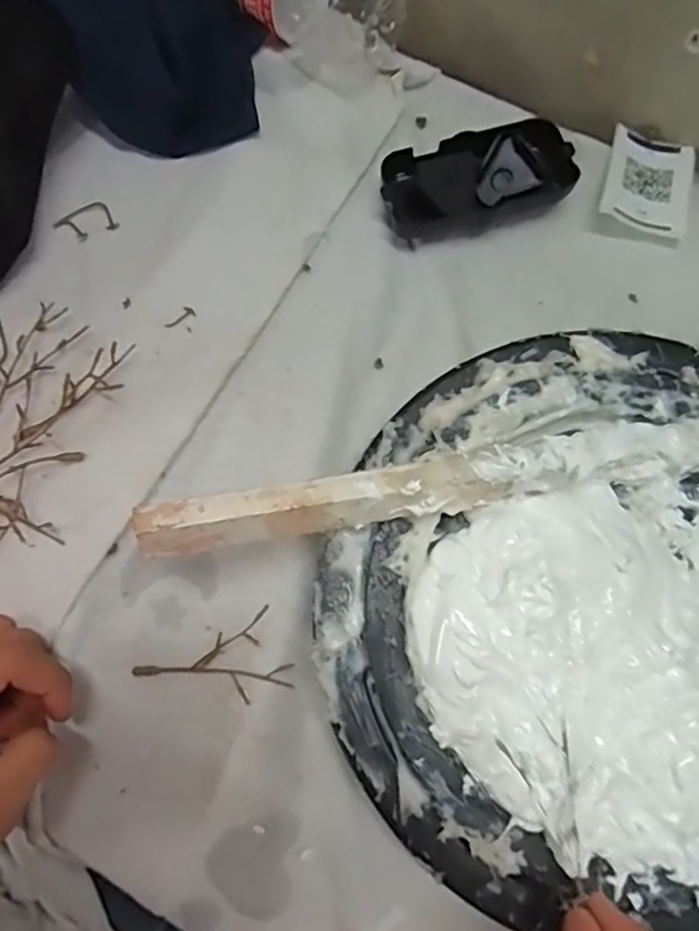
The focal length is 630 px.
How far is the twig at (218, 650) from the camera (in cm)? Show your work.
Opposite edges: (131, 671), (269, 605)
True size ≈ 7.6 cm
Size in pixels = √((269 - 131)² + (671 - 605)²) = 153 px
Depth = focal length · true size / size in pixels = 630 · 7.6 / 153 = 31.3 cm
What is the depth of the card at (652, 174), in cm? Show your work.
Opposite edges: (660, 141), (641, 231)
True size ≈ 5.5 cm
Size in pixels = √((660 - 641)² + (231 - 141)²) = 92 px
Depth = focal length · true size / size in pixels = 630 · 5.5 / 92 = 37.7 cm
